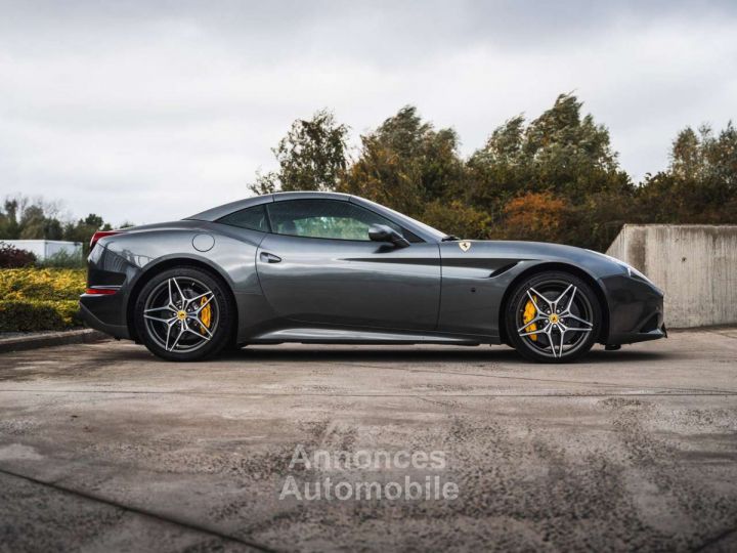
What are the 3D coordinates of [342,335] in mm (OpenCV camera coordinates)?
(-198, 446, 6609)

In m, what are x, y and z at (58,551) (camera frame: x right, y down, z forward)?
(-0.82, 0.73, 2.31)

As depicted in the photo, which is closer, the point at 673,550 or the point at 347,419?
the point at 673,550

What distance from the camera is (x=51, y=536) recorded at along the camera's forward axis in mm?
2436

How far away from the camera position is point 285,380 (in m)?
5.48

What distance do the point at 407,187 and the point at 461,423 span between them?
25.3 meters

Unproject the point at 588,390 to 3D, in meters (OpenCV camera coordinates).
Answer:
(1.24, 0.65, 4.94)

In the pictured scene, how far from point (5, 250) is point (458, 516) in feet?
60.0

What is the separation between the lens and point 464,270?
257 inches

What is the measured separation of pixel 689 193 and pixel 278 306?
13.4 metres

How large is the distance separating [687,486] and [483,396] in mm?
1913

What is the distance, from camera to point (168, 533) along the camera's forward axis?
244 centimetres

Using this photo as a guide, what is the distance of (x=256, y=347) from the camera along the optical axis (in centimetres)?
840

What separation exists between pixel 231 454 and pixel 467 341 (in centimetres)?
345

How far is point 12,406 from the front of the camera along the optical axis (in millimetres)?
4461

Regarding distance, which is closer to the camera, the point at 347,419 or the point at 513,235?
the point at 347,419

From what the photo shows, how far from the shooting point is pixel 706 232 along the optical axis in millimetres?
10969

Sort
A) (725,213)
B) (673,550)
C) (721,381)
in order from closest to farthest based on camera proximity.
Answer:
1. (673,550)
2. (721,381)
3. (725,213)

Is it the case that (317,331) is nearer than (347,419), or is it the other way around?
(347,419)

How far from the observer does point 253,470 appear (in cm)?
311

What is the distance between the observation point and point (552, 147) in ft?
166

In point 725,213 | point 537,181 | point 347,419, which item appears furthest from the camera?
point 537,181

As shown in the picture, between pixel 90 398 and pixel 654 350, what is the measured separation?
5.13 meters
